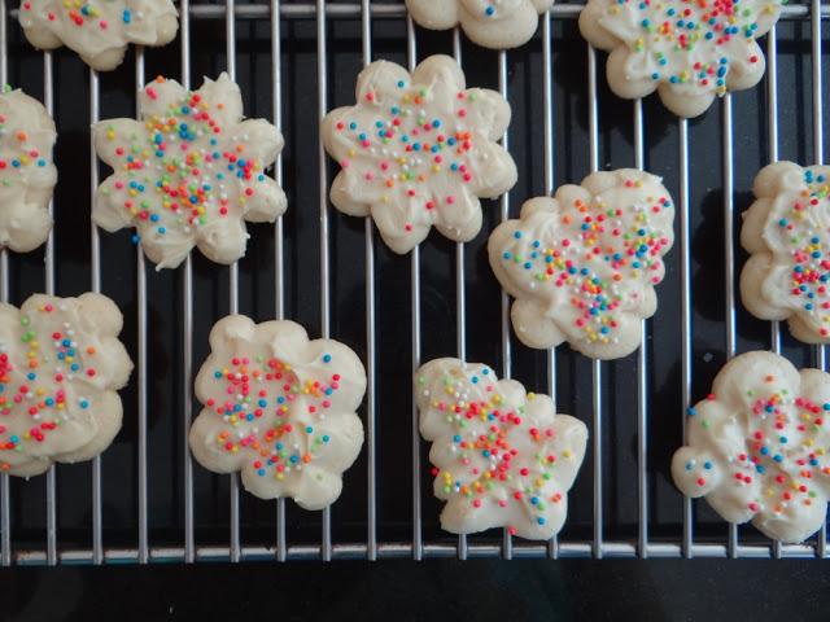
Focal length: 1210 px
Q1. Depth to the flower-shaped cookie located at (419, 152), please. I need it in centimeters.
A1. 26.8 cm

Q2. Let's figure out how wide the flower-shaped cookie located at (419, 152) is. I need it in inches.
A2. 1.7 in

